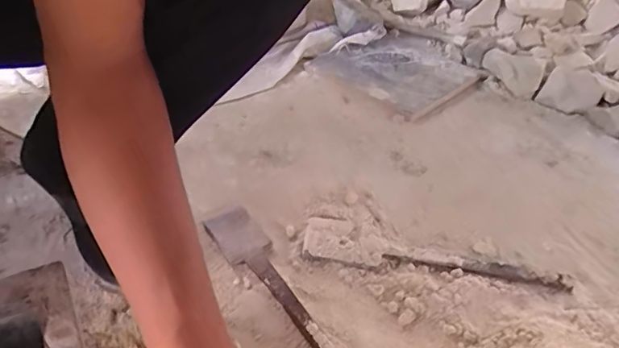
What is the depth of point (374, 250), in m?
0.58
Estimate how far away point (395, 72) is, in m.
0.96
